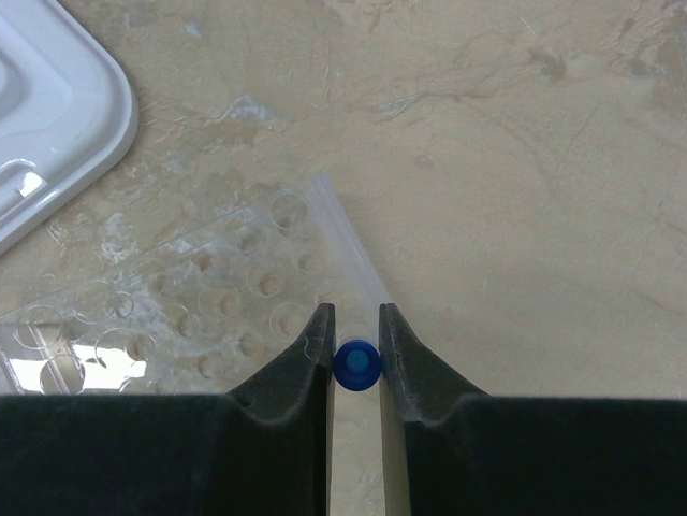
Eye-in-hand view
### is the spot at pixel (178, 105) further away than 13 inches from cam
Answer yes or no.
no

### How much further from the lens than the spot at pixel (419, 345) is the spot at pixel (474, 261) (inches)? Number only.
4.6

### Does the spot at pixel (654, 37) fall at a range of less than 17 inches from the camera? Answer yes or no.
yes

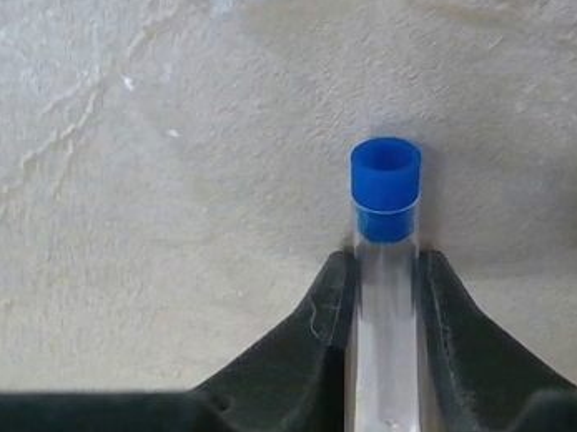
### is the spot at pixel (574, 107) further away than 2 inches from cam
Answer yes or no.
yes

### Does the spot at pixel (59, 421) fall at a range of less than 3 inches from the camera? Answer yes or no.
yes

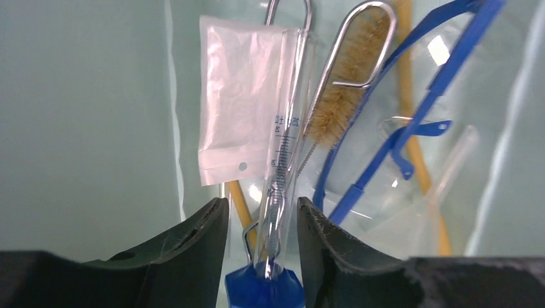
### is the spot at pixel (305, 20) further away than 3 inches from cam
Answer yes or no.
yes

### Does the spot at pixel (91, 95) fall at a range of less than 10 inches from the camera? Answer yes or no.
yes

